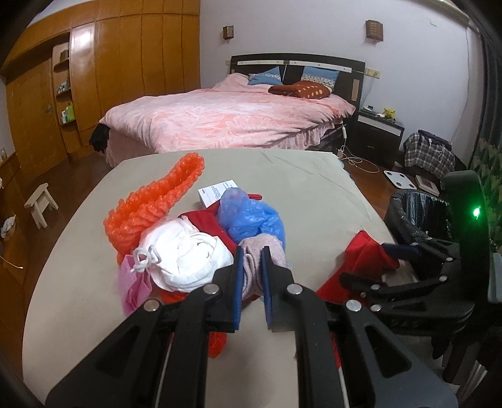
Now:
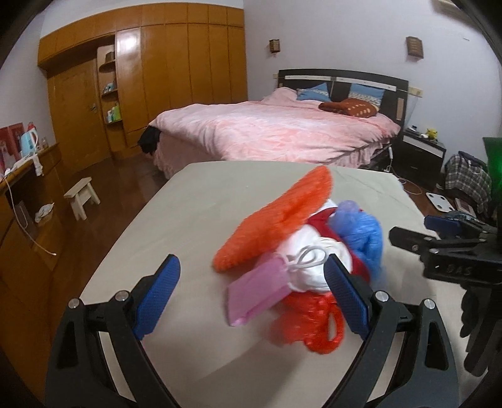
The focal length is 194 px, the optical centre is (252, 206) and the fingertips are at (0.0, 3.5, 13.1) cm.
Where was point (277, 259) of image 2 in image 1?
[127, 259]
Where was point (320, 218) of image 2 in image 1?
[210, 209]
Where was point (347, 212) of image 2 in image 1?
[231, 201]
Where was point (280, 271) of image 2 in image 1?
[128, 271]
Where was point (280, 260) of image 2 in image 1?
[130, 260]
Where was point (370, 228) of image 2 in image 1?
[257, 219]
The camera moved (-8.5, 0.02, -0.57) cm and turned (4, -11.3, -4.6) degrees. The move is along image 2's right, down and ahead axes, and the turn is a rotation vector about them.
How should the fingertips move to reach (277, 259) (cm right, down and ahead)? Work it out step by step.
Match in image 1: (127, 259)
Lens distortion: too large to triangulate
Estimated depth ~ 14.3 cm
Right of the camera ~ 1.9 cm
Down from the camera ~ 4.1 cm
From the fingertips = (right, down, depth) - fingertips = (1.9, 4.1, 14.3) - (0.0, 3.5, 13.1) = (1.9, 0.6, 1.2) cm
Between the fingers? maybe
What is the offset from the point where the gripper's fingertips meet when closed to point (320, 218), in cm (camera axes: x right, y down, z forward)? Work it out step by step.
Match in image 1: (210, 209)
Lens distortion: small
Without the rotation = (210, 209) rotated by (-4, 11.3, 4.6) degrees = (248, 221)
Parallax in x = 248 - 320 = -72 px
Pixels from centre = 248 - 252 = -4 px
Depth = (focal length * move right - pixels from centre * move ahead) / parallax = (194 * (-8.5) - (-4) * (-0.57)) / (-72) = (-1649 - 2.28) / (-72) = -1651.28 / (-72) = 22.9 cm
Right of the camera ~ 8.4 cm
Down from the camera ~ 1.5 cm
From the fingertips = (right, down, depth) - fingertips = (8.4, 1.5, 22.9) - (0.0, 3.5, 13.1) = (8.4, -2.0, 9.8) cm
Between the fingers? no
